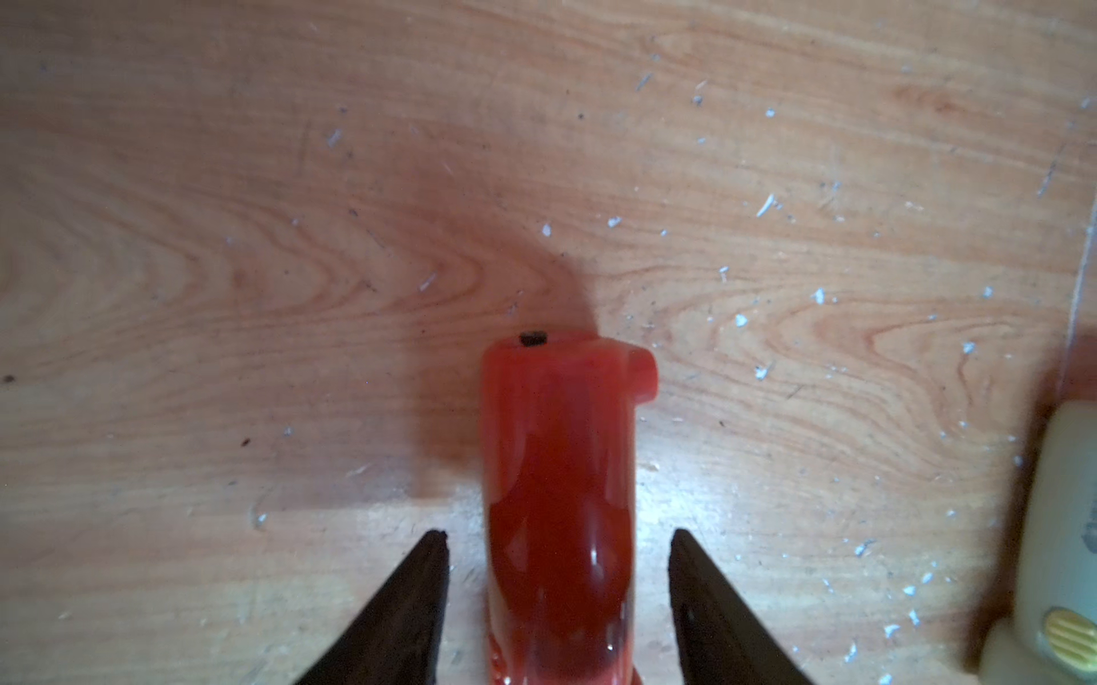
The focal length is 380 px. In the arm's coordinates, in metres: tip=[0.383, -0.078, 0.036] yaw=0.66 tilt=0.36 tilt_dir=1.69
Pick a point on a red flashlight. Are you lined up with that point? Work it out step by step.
Red flashlight: pixel (558, 475)
Where the gripper would land: (555, 548)
Error right in the picture ≈ -0.003 m
Error up in the picture ≈ 0.027 m
Picture right, in the arm's axes = (cos(yaw), sin(yaw)) = (cos(0.66), sin(0.66)) = (0.790, 0.613)
Picture up, in the arm's axes = (-sin(yaw), cos(yaw)) = (-0.613, 0.790)
Move = error right * picture right + error up * picture up = -0.003 * (0.790, 0.613) + 0.027 * (-0.613, 0.790) = (-0.019, 0.019) m
Target = tip + move = (0.383, -0.078) + (-0.019, 0.019) = (0.364, -0.059) m
Length of the move = sqrt((-0.019)^2 + 0.019^2) = 0.027 m
Lined up (within 0.02 m)? 0.027 >= 0.02, so no
